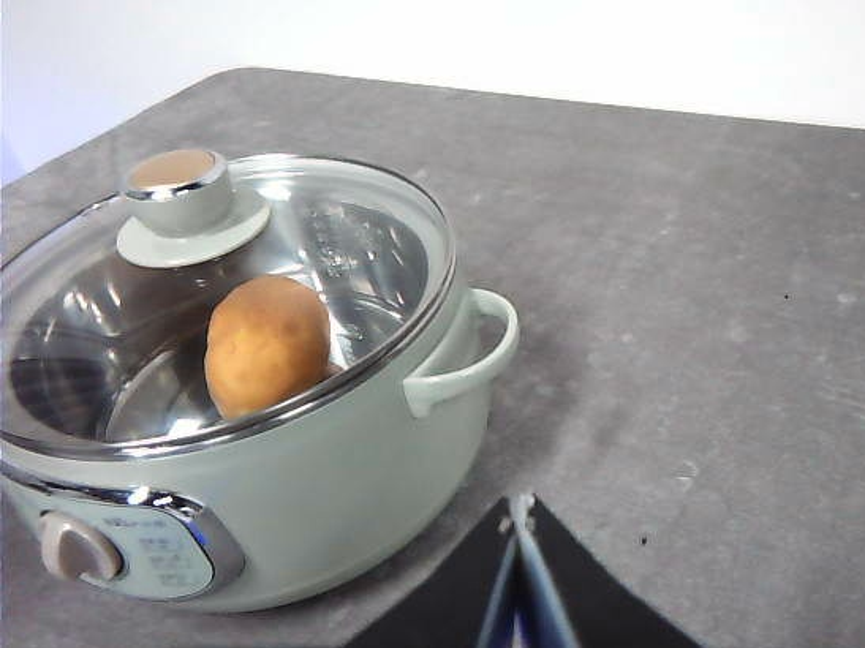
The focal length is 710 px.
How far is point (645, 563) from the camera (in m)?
0.37
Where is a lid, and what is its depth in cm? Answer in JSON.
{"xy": [111, 299], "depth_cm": 40.9}
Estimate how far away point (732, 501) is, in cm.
39.3
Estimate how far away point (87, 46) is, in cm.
108.3
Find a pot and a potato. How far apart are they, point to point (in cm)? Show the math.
Pot: pixel (155, 498), depth ≈ 28.4 cm
Potato: pixel (269, 331), depth ≈ 36.9 cm
Offset in the image plane ≈ 7.4 cm
Depth offset = 36.9 − 28.4 = 8.5 cm
Total distance = √(offset in the image plane² + depth offset²) = √(7.4² + 8.5²) = 11.3 cm
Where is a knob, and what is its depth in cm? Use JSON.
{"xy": [75, 549], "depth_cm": 29.7}
